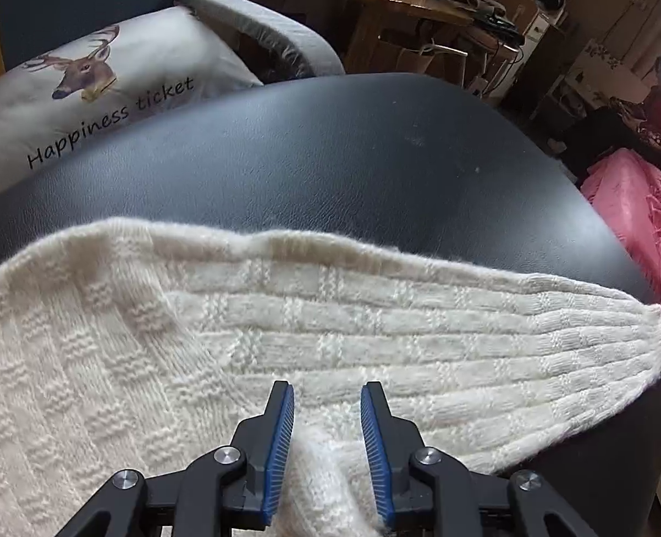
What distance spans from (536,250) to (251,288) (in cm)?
23.0

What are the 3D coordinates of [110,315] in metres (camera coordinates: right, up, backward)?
(-0.096, -0.018, -0.123)

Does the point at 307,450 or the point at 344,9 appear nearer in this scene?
the point at 307,450

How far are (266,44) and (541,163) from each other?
401mm

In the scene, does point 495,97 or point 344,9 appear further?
point 495,97

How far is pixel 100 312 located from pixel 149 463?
0.068 metres

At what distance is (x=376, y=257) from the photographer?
0.568 feet

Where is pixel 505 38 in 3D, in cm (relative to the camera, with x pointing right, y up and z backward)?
(73.1, 99.4, -104.2)

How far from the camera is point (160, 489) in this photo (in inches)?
2.36

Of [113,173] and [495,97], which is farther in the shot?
[495,97]

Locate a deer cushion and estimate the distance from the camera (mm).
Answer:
(113, 82), 361 mm

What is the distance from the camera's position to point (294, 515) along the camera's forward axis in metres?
0.095

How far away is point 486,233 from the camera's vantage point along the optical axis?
0.234m

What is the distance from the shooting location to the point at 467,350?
16.4cm

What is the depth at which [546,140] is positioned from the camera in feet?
5.862

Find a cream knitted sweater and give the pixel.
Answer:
[113,384]

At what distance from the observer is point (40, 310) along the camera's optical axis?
112mm

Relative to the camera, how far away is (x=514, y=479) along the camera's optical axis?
0.196 ft

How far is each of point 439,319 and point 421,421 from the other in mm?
57

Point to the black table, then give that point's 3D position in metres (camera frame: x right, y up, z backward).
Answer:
[334,164], at (0.003, 0.073, -0.229)
